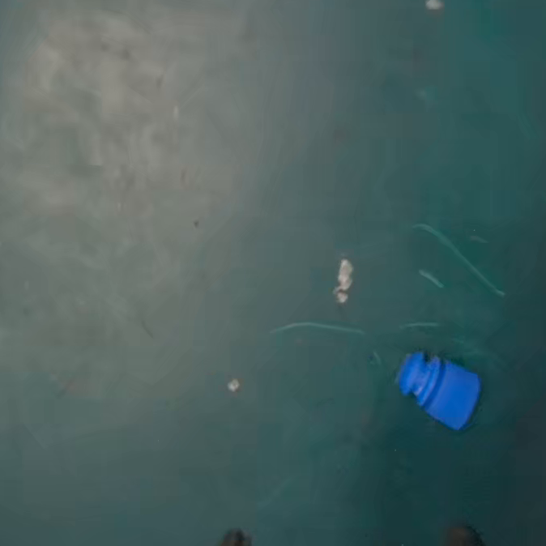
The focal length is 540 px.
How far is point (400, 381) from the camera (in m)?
0.16
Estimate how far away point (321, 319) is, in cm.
15.9
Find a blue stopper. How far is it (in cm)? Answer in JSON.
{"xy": [445, 386], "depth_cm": 16.0}
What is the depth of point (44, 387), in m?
0.15
